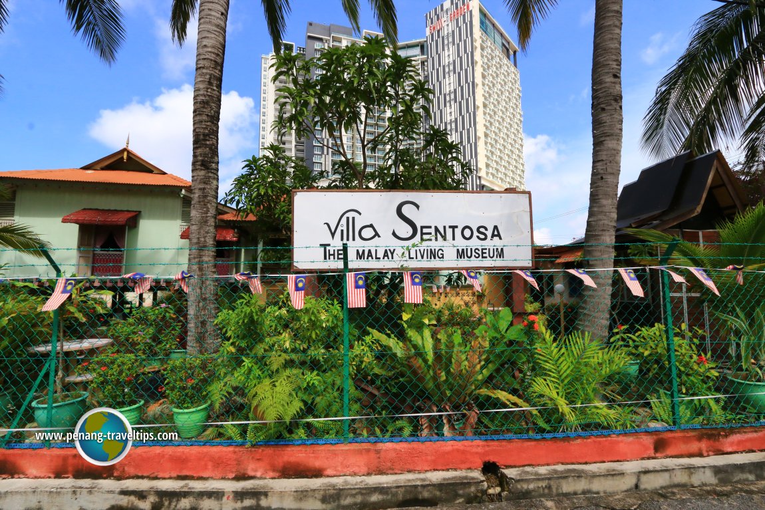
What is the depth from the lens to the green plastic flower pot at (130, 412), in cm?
338.8
